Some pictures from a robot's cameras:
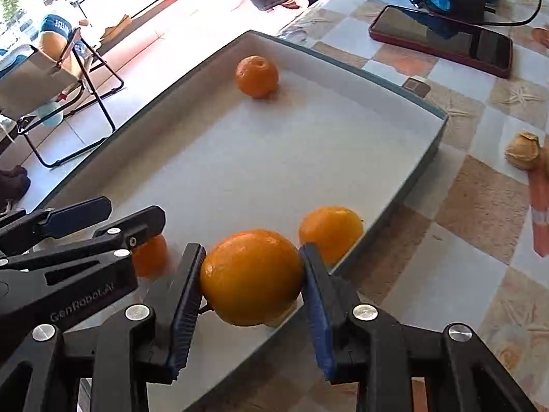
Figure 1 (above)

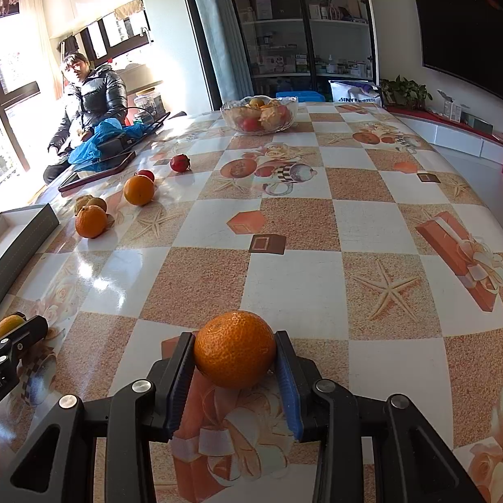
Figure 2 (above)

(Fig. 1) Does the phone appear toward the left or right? right
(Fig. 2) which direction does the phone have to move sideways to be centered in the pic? right
